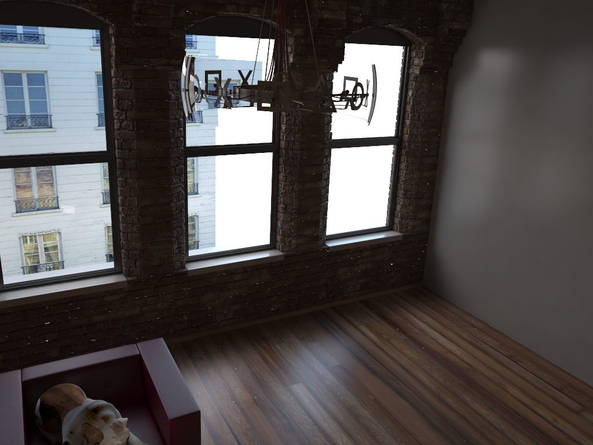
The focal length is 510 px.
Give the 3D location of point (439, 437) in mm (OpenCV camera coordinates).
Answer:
(1017, 1691, 3641)

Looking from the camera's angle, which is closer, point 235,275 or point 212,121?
point 212,121

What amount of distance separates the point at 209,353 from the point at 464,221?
2882 millimetres

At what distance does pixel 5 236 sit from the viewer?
3896mm

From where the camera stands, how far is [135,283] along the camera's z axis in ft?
14.1

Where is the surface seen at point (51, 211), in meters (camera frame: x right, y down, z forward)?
(-1.91, 0.10, 4.00)

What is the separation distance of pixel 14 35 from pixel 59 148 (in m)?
0.85

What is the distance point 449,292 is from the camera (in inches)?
222

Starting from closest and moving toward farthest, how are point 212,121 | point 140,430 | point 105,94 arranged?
point 212,121 < point 140,430 < point 105,94

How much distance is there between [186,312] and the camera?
15.2 ft

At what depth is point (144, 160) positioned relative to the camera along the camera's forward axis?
408 cm

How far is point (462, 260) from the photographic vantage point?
5.42 metres

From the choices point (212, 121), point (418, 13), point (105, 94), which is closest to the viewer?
point (212, 121)

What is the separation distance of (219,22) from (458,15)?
232cm

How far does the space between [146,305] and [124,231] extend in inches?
27.1

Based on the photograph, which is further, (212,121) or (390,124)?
(390,124)

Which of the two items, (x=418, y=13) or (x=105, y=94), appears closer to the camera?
(x=105, y=94)

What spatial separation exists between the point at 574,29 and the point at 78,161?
4071 millimetres

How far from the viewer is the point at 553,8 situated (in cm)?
426

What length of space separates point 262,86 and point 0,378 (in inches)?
103

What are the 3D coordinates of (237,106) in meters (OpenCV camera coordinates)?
(-0.21, -0.32, 1.79)

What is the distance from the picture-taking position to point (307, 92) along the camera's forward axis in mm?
1769

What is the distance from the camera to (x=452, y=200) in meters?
5.47
